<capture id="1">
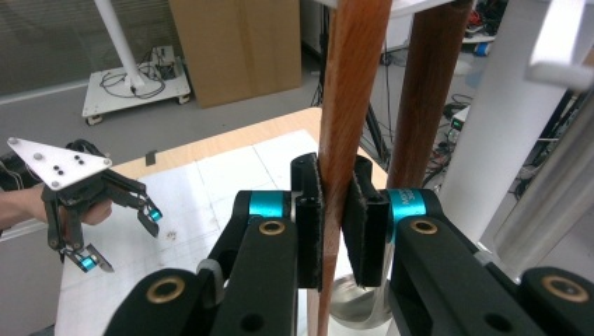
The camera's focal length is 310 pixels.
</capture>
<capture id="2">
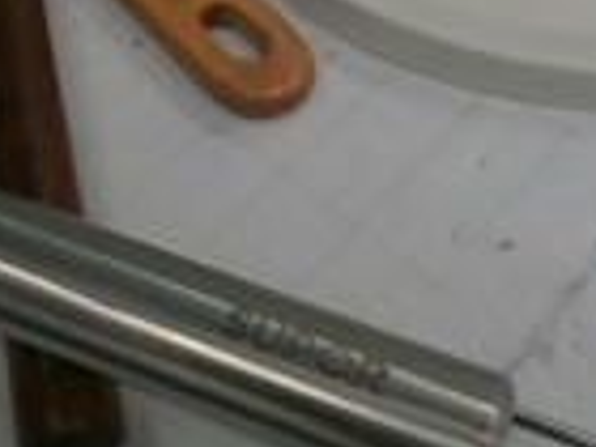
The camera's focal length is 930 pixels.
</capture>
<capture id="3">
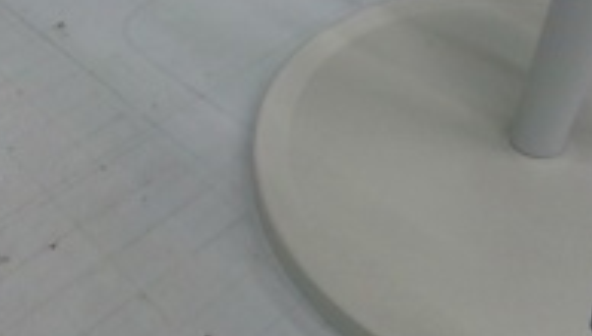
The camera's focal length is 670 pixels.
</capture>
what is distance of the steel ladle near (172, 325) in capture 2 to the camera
0.14 m
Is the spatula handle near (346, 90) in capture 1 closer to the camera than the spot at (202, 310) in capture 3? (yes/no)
Yes
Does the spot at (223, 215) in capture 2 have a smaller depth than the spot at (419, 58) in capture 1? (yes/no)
No
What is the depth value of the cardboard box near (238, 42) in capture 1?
1.86 m
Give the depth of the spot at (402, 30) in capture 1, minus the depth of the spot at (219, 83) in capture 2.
2.21 m
